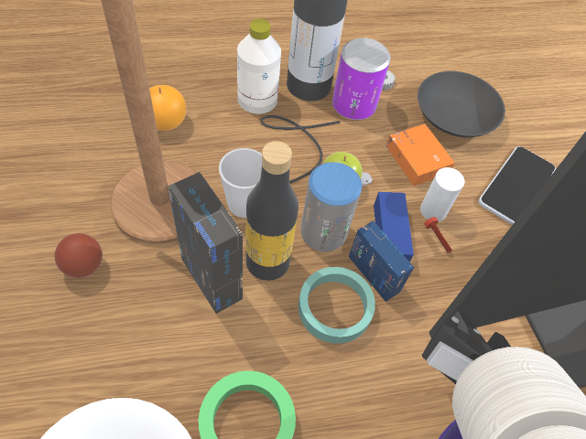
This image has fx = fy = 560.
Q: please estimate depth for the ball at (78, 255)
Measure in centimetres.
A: 68.0 centimeters
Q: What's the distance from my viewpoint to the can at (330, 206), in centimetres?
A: 67.3 centimeters
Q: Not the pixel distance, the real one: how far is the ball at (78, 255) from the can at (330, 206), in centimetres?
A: 31.2 centimeters
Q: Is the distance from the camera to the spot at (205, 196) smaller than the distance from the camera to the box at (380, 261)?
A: Yes
